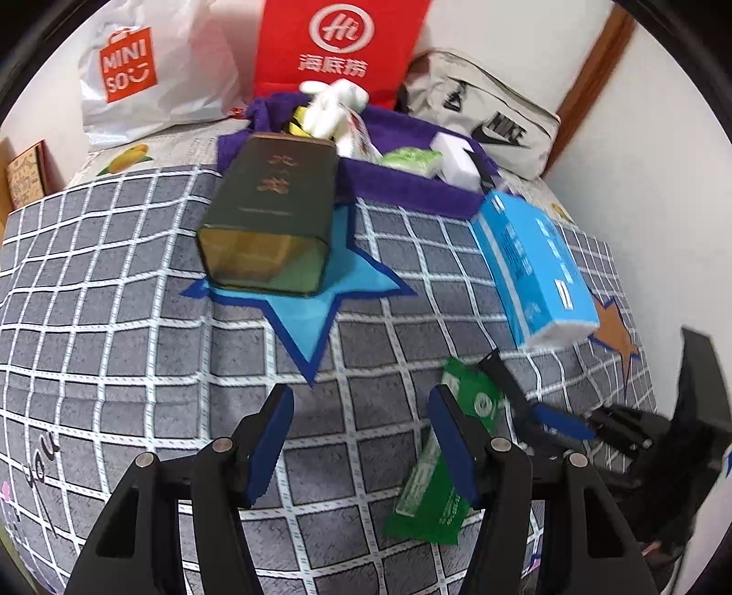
Input: Nearer to camera: the spot at <248, 113>, or the spot at <326, 328>?
Output: The spot at <326, 328> is nearer the lens.
Input: Let me know the depth of the spot at <209, 379>.
Output: I'd say 0.144 m.
Input: Measure the straight-line distance from the spot at <483, 348> to the spot at <326, 328>.
Output: They're about 0.125 m apart.
Input: distance from the spot at <343, 365> to the spot at <239, 245>?
Output: Approximately 0.097 m.
Input: From the camera's point of view, is the spot at <343, 365> or the spot at <239, 245> farther away?
Output: The spot at <343, 365> is more distant.
Input: Give me the range from the camera to the spot at <483, 348>.
Output: I'd say 0.209 m.
Input: For the log: distance between the spot at <234, 172> and the spot at <209, 379>?
Output: It's about 0.133 m.
Input: For this image, determine the depth of the spot at <234, 172>.
Output: Looks like 0.155 m.
